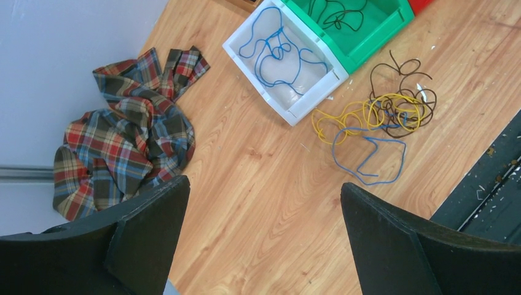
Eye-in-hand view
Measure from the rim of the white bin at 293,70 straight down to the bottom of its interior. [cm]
7.4 centimetres
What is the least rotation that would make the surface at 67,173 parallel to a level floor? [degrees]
28 deg
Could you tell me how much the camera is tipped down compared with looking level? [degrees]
64 deg
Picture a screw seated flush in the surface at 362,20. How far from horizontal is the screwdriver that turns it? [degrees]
87 deg
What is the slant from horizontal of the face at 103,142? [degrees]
7 deg
